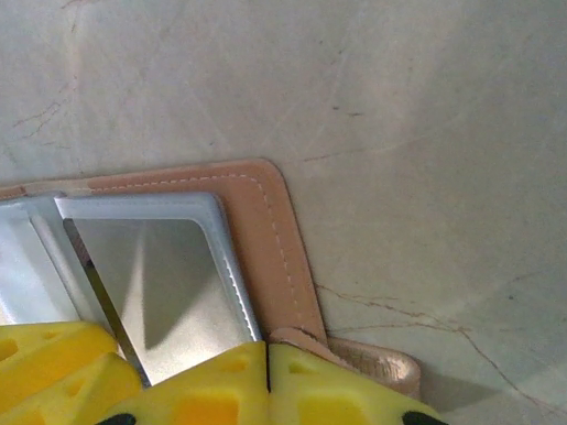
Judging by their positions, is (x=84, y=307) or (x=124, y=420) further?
(x=84, y=307)

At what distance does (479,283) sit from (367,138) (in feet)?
0.094

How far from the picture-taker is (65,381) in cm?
11.0

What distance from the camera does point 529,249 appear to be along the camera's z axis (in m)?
0.063

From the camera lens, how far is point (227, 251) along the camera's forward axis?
87mm

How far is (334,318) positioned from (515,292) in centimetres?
3.5

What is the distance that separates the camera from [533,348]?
0.227ft

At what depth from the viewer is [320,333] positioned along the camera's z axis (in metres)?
0.090

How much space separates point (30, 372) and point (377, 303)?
100 mm

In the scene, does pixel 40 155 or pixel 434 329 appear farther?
pixel 40 155

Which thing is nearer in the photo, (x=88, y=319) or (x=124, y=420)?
(x=124, y=420)

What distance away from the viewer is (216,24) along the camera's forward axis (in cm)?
7.3

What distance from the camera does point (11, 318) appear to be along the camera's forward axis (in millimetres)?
167

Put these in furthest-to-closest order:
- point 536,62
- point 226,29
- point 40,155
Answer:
point 40,155 → point 226,29 → point 536,62

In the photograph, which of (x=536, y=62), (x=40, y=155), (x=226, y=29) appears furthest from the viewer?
(x=40, y=155)

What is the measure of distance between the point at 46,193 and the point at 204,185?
6.7 centimetres

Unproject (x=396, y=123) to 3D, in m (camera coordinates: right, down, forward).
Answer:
(0.017, -0.013, 0.064)

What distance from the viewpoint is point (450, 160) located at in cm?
6.3

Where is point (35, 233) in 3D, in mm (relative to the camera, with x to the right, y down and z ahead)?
(-74, 6, 125)

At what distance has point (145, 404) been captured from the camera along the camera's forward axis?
0.066m

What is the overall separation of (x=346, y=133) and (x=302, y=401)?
1.73 inches

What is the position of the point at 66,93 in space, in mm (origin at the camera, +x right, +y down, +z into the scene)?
(-55, -30, 105)

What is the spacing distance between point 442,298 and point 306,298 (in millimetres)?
26
